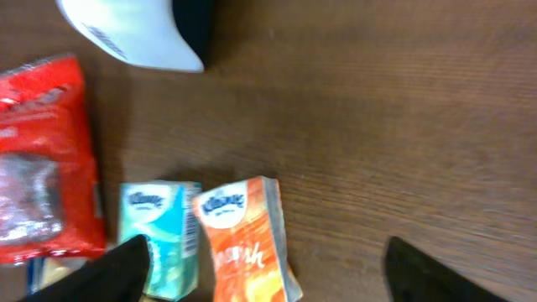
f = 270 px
> Does moving the packet at <51, 221> a short way to the right in the image take it farther from the small teal-and-white Kleenex tissue pack at <157, 216>?
no
> Would nudging the small teal-and-white Kleenex tissue pack at <157, 216> leftward in the camera's view give it more room from the packet at <51, 221>?
no
